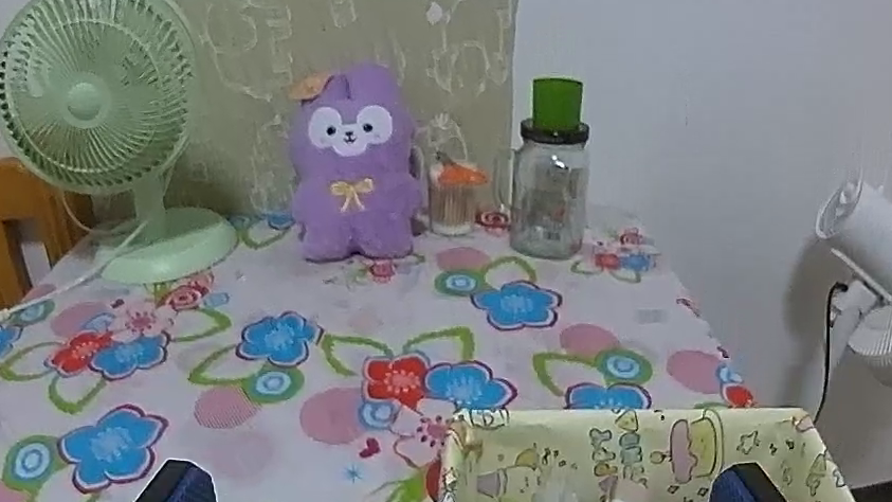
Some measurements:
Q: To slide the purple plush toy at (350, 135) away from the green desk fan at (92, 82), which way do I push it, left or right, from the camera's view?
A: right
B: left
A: A
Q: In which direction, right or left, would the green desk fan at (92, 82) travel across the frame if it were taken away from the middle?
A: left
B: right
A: A
